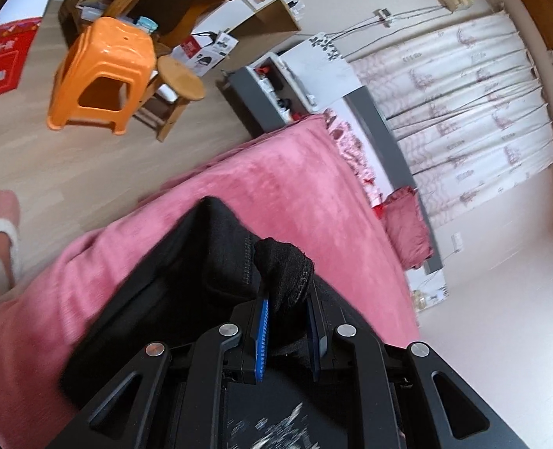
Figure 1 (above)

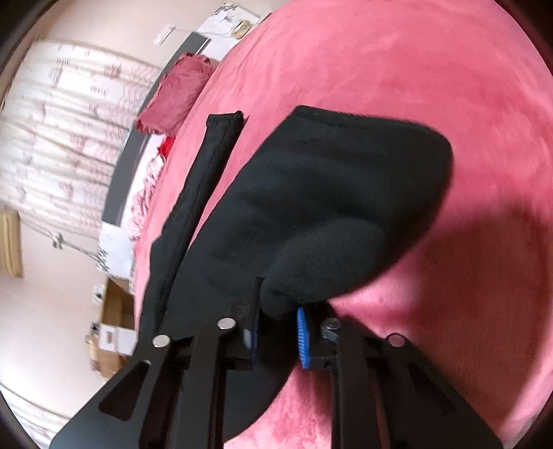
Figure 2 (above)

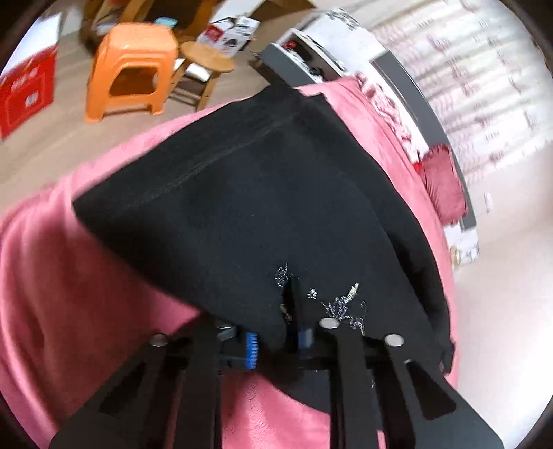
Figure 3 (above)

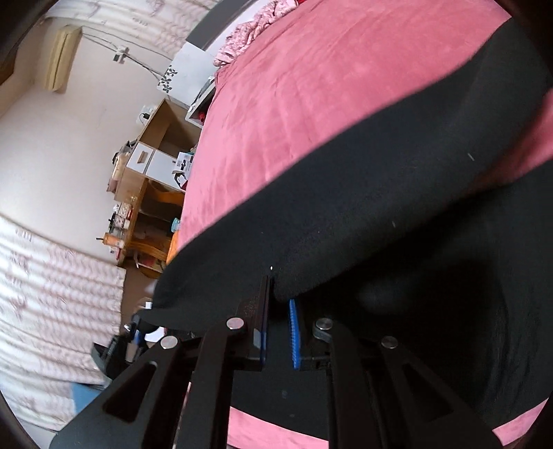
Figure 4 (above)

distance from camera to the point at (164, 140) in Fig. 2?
Roughly 1.325m.
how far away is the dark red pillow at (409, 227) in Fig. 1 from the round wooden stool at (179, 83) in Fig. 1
About 1.800m apart.
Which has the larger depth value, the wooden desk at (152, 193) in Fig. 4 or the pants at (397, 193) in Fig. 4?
The wooden desk is farther.
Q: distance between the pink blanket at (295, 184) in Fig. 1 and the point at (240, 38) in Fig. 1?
Estimated: 1.835m.
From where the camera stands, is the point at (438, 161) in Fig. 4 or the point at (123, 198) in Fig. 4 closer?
The point at (438, 161) in Fig. 4 is in front.
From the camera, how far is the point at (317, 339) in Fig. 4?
Close to 0.072m.
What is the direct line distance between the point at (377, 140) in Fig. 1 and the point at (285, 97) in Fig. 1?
Roughly 0.755m in a straight line.
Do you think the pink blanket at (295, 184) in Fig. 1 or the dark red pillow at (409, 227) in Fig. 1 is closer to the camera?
The closer one is the pink blanket.
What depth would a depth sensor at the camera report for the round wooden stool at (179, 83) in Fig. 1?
Roughly 0.690m.
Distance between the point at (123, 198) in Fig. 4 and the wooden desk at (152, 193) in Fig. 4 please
approx 0.367m
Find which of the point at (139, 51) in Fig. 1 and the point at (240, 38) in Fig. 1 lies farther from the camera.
The point at (240, 38) in Fig. 1 is deeper.
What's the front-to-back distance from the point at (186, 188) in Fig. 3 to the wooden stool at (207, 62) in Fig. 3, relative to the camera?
0.476m, approximately.
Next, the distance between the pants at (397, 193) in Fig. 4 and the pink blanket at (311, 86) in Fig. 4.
Approximately 0.304m.
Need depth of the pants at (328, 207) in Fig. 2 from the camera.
About 0.106m from the camera.
